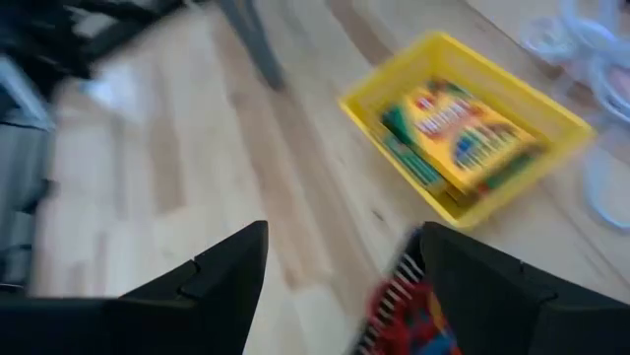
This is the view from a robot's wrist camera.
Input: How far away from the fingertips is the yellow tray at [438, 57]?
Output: 25.7 centimeters.
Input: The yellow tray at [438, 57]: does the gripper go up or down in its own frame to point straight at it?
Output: Up.
